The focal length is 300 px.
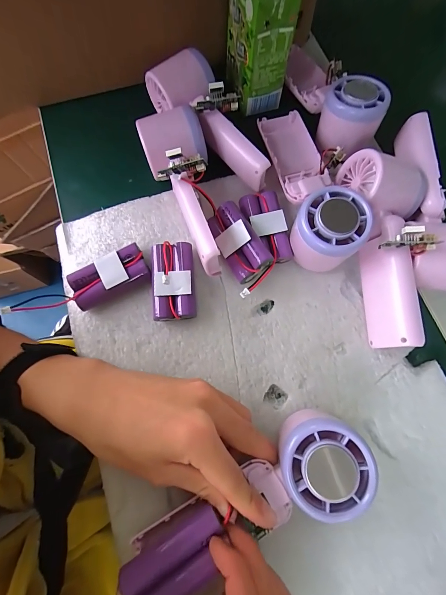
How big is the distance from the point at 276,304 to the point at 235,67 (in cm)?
25.7

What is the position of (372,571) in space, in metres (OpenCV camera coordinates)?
(0.104, 0.190, 0.212)

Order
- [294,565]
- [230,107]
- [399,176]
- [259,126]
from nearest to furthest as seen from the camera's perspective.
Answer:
[294,565], [399,176], [230,107], [259,126]

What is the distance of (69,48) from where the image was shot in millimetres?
372

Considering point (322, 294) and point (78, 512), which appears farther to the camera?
point (78, 512)

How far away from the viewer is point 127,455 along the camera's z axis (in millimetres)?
181

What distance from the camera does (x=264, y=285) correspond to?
0.270 meters

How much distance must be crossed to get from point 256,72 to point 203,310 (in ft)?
0.775

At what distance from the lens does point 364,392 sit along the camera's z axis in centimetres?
24.4

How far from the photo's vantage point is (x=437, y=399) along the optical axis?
0.242m

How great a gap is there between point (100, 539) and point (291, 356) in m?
0.282

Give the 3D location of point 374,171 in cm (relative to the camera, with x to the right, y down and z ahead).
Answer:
(12.2, -10.2, 23.8)

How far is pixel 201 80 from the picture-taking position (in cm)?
28.4

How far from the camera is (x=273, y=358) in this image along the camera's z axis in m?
0.251

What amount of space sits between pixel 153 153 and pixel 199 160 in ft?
0.254

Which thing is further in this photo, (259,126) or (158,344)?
(259,126)

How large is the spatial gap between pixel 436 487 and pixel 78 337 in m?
0.307

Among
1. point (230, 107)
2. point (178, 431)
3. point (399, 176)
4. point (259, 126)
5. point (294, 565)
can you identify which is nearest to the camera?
point (178, 431)

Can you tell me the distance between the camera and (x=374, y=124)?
0.887 ft

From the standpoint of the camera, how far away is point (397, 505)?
223mm

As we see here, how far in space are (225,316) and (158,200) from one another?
0.132 meters

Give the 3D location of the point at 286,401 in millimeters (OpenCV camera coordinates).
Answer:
(52, 85, 246)
